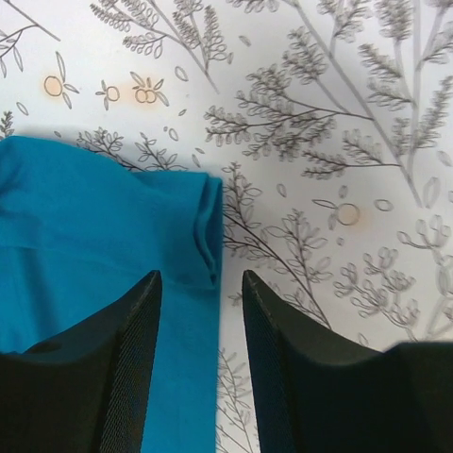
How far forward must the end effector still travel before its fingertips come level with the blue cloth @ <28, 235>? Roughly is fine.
Estimated 3 cm.
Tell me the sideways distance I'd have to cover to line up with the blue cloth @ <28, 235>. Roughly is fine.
8 cm left to line up with the blue cloth @ <28, 235>.
